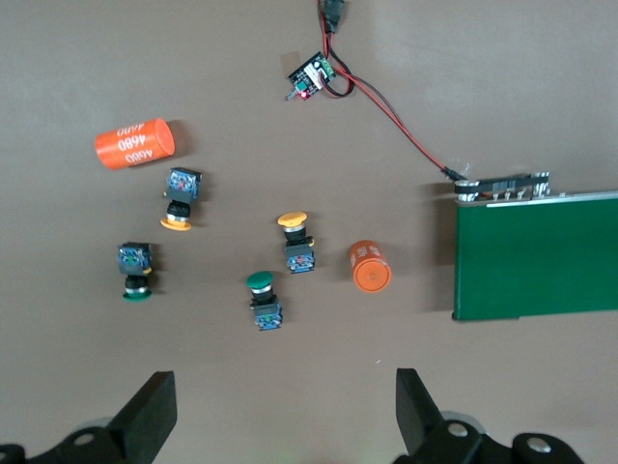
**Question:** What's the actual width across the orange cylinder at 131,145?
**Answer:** About 4.6 centimeters

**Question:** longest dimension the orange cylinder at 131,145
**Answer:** About 9.0 centimeters

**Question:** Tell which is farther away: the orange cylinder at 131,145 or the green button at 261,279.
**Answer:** The green button

